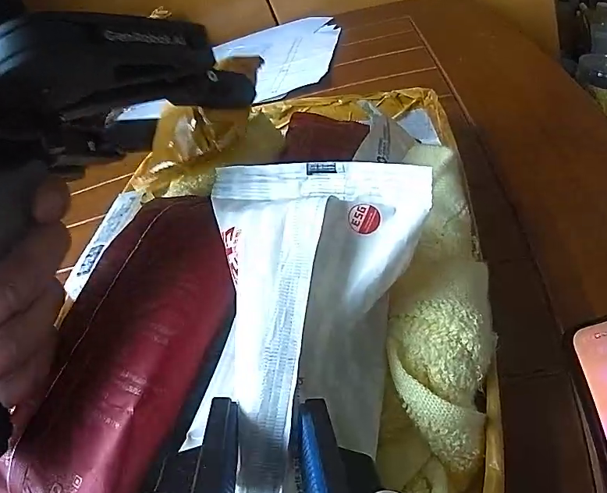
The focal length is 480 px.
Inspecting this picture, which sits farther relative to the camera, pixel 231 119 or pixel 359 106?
pixel 359 106

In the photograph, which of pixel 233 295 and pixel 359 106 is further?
pixel 359 106

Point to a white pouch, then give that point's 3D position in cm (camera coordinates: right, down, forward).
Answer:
(310, 297), at (0.2, 1.3, 12.4)

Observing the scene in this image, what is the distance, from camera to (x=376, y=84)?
0.42 metres

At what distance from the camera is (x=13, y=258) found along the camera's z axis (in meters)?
0.13

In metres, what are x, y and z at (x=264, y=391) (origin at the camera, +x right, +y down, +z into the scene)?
(-0.010, 0.037, 0.118)

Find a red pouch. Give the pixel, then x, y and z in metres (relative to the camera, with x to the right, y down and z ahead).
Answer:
[130,359], at (-0.057, 0.037, 0.148)

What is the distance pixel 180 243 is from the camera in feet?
0.57

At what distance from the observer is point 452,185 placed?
0.19 meters

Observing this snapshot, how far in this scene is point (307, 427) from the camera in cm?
10.3

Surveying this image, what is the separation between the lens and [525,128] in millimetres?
304

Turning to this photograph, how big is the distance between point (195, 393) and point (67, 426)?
4.7 cm

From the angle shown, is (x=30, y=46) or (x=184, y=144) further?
(x=184, y=144)

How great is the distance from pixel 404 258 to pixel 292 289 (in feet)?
0.11

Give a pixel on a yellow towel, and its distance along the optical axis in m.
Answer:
(442,344), 0.135 m

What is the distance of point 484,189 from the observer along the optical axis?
267 mm

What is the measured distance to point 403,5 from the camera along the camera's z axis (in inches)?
23.72

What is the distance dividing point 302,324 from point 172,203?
10.4cm

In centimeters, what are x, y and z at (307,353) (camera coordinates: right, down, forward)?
(0.1, 2.7, 12.1)

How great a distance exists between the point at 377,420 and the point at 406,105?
0.733 feet
